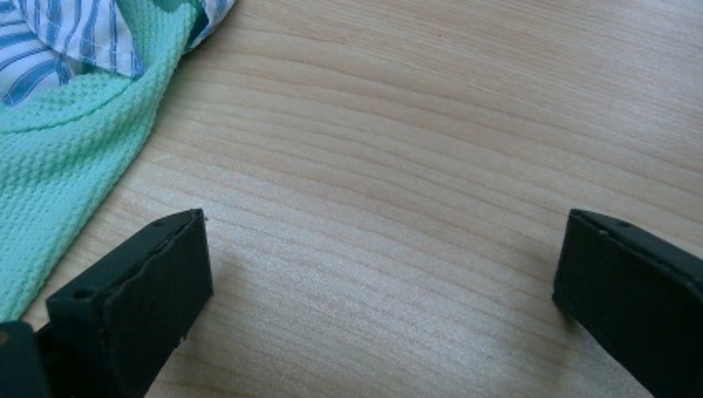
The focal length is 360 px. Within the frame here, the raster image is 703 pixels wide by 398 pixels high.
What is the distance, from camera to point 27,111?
109mm

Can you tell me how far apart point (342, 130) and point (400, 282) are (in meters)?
0.05

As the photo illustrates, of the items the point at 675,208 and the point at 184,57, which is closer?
the point at 675,208

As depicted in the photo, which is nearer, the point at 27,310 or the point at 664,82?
the point at 27,310

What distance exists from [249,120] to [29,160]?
0.208 ft

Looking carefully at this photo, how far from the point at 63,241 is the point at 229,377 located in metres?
0.06

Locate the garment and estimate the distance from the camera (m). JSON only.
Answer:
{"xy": [67, 150], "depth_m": 0.106}

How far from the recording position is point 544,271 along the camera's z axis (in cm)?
9.7

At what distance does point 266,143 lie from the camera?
0.12 m

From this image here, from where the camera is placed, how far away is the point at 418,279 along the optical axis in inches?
3.79

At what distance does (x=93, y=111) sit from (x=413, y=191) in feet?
0.33

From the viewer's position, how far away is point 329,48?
0.14 metres

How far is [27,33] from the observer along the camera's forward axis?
0.390 feet

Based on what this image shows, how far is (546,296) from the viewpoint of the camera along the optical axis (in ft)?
0.31

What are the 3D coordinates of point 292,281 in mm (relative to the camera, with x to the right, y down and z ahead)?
(-16, 22, 96)

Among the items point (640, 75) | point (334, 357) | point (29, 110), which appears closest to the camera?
point (334, 357)

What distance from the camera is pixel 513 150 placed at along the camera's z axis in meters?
0.12

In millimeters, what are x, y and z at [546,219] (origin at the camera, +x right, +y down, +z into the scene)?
(57, 6, 104)
